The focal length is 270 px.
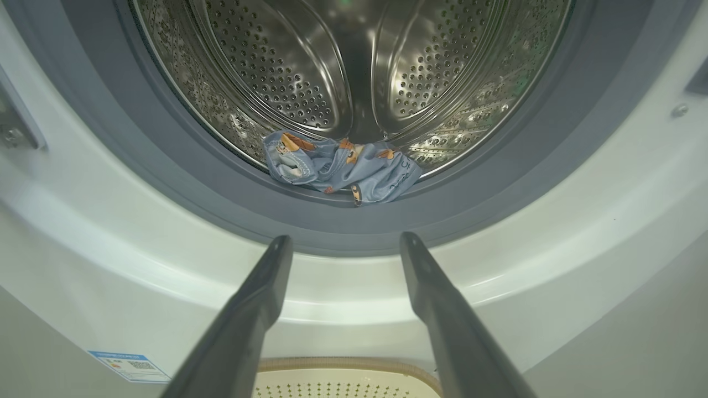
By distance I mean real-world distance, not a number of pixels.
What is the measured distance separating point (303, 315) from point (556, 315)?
0.238 meters

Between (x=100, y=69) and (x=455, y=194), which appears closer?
(x=100, y=69)

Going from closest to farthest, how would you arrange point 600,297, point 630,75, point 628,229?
1. point 630,75
2. point 628,229
3. point 600,297

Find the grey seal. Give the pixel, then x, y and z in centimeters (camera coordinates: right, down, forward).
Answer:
(182,182), at (-10.7, -0.7, 17.0)

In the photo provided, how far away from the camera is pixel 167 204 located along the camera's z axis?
0.565 feet

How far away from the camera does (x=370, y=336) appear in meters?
0.270

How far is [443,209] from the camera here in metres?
0.200

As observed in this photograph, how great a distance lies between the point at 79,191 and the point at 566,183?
30.5 centimetres

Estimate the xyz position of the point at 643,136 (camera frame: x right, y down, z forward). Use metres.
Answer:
(0.170, -0.033, 0.152)

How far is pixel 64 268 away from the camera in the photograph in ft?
0.621

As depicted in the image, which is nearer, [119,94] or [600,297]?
[119,94]

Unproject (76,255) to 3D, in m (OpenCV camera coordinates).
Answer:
(-0.190, 0.043, 0.180)

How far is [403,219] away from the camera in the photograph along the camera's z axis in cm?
20.8

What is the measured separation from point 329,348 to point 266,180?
19.3 cm

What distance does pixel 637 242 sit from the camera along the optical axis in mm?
190

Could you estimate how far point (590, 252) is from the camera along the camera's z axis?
7.83 inches

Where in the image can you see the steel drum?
[310,72]

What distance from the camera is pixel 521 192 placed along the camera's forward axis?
0.577 feet
